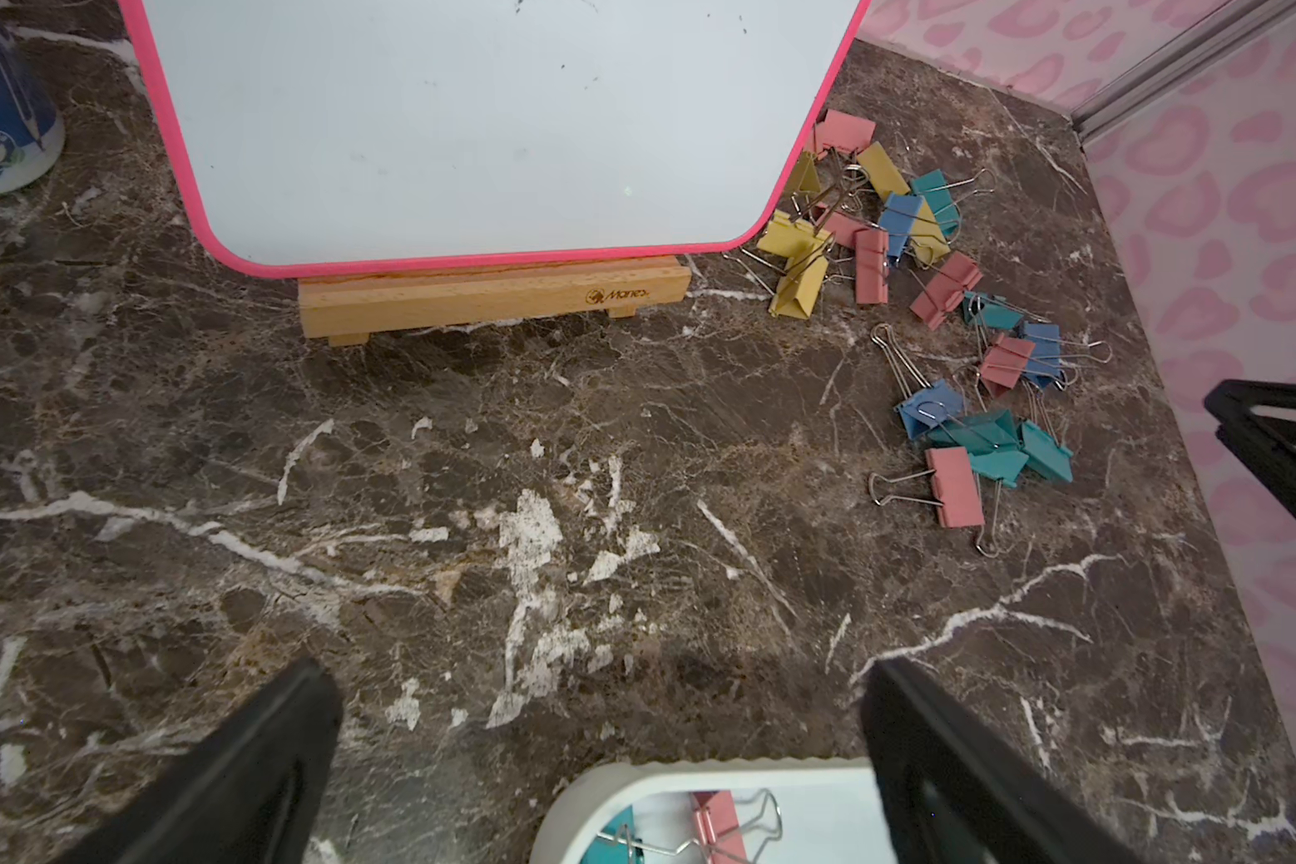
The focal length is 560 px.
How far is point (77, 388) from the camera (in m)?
0.241
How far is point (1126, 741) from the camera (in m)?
0.388
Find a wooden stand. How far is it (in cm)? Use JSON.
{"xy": [349, 307], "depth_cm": 23.4}
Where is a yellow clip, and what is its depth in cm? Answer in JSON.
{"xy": [882, 172], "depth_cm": 46.0}
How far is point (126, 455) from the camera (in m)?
0.240
